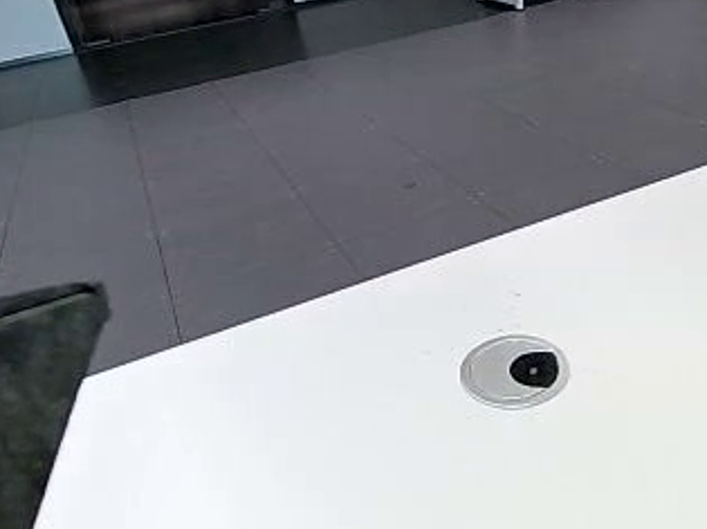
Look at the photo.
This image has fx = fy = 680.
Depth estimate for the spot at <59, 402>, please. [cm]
9
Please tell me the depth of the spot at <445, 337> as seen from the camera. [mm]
403
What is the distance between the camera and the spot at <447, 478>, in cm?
31
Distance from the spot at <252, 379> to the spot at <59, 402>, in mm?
321
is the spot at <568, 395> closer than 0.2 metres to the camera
no
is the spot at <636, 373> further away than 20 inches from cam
no
